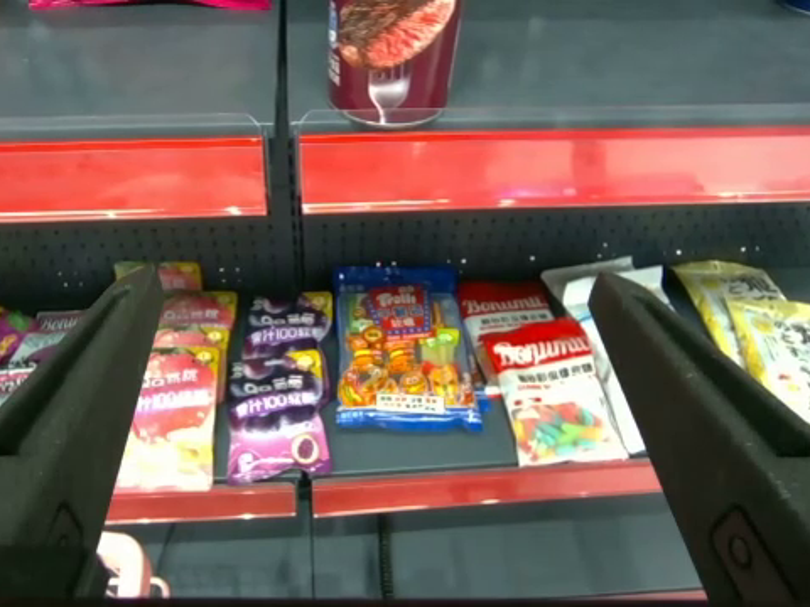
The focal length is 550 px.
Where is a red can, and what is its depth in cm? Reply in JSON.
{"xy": [394, 36], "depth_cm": 24.3}
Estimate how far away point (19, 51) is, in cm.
33.3
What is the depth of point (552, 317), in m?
0.698
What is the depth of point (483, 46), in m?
0.335
